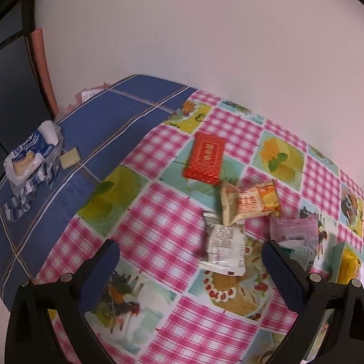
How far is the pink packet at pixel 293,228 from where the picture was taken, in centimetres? Approximately 21.4 centimetres
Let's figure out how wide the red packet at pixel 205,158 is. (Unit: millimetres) Approximately 56 millimetres
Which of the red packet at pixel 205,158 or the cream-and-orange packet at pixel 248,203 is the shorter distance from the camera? The cream-and-orange packet
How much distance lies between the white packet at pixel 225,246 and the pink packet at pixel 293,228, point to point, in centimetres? Approximately 10.8 centimetres
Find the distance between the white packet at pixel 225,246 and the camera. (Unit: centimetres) Approximately 20.9 centimetres
